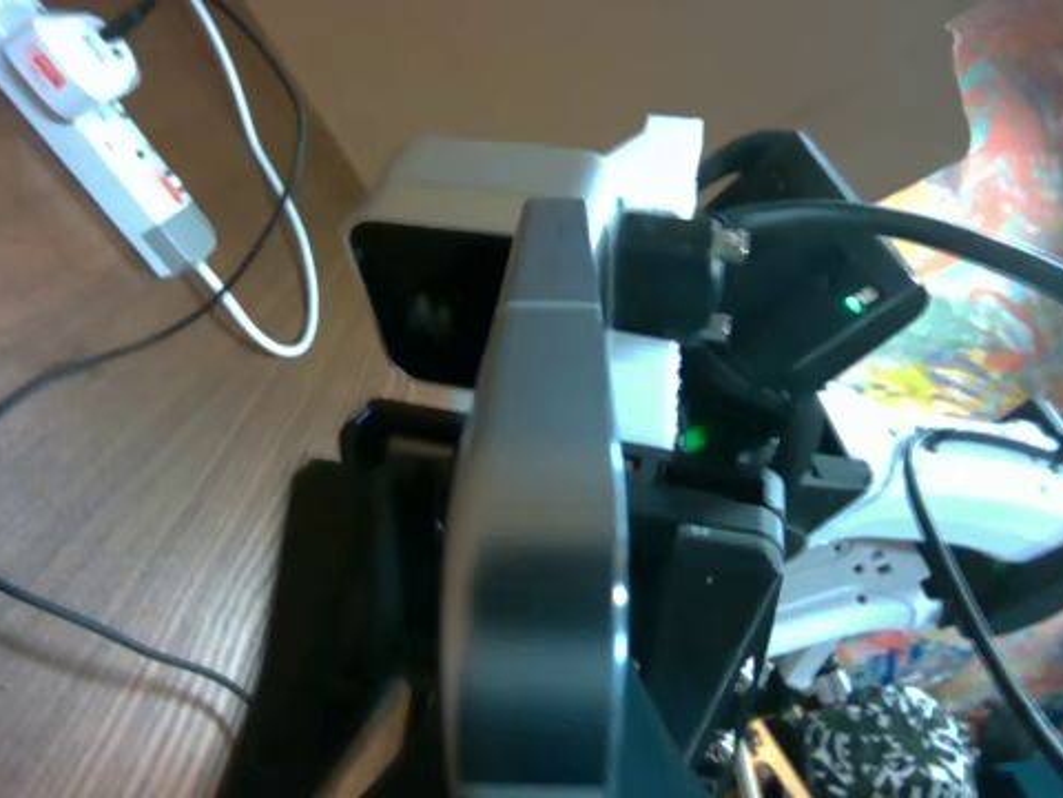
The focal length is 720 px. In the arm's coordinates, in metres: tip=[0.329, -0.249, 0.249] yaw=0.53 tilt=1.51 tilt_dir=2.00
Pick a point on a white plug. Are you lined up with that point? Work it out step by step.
White plug: at (80, 69)
Where the gripper would land if it went straight down: left of the image
Offset right in the image ≈ -0.147 m (measured parallel to the ground, though from here the point appears right of the landing spot)
Offset up in the image ≈ 0.363 m
Image right, in the arm's axes = (cos(yaw), sin(yaw)) = (cos(0.53), sin(0.53)) = (0.863, 0.506)
Image up, in the arm's axes = (-sin(yaw), cos(yaw)) = (-0.506, 0.863)
Move = offset right × image right + offset up × image up = -0.147 × (0.863, 0.506) + 0.363 × (-0.506, 0.863) = (-0.311, 0.239) m
Target = tip + move = (0.329, -0.249) + (-0.311, 0.239) = (0.018, -0.010) m
Length of the move = √((-0.311)² + 0.239²) = 0.392 m
Lined up (within 0.02 m)? 0.392 ≥ 0.02, so no
